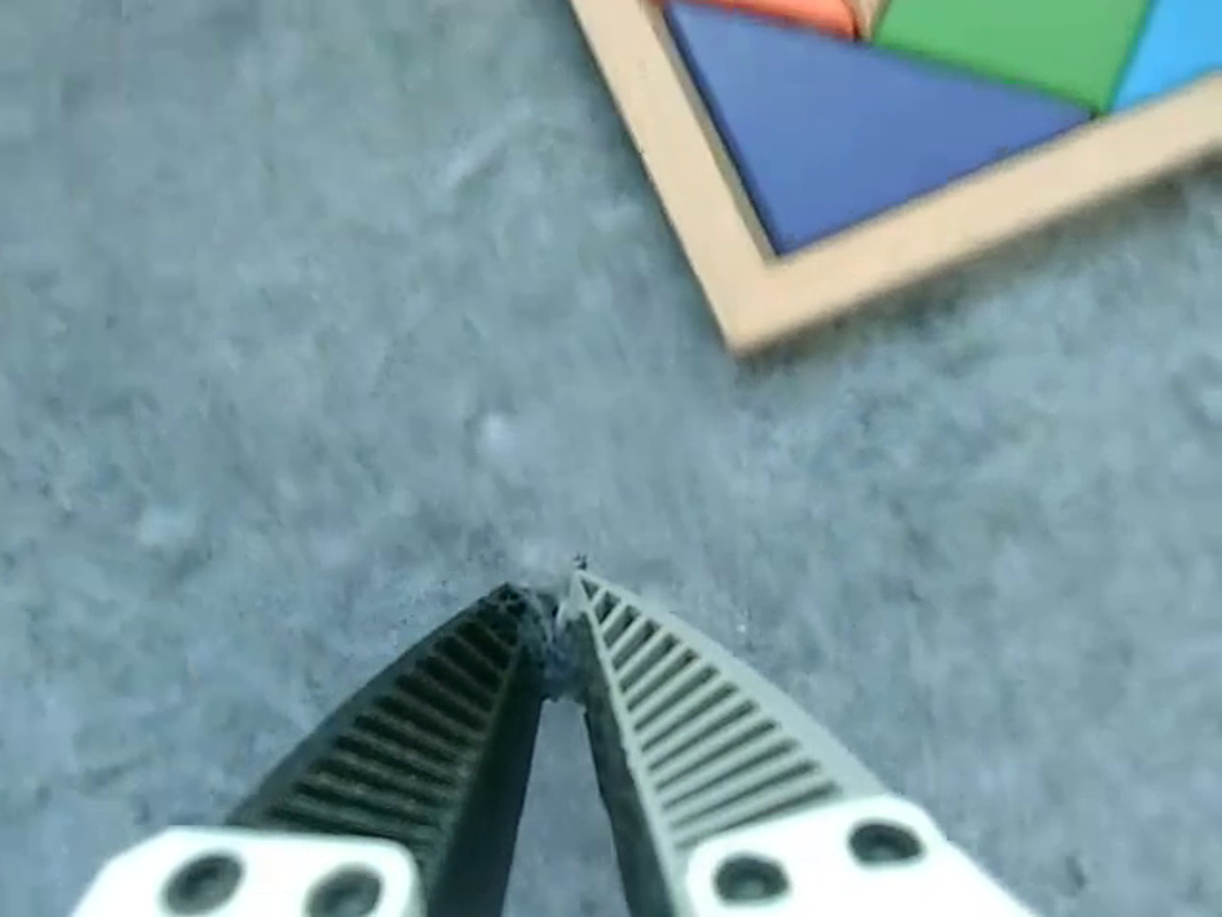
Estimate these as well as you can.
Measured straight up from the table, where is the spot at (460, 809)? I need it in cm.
About 5.0 cm
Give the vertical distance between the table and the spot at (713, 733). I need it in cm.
About 3.8 cm
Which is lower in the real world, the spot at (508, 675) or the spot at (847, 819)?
The spot at (508, 675)
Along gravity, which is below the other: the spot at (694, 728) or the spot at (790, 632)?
The spot at (790, 632)
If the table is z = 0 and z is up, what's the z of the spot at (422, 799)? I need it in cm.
About 5.0 cm
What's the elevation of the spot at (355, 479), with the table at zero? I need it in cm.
About 0.0 cm
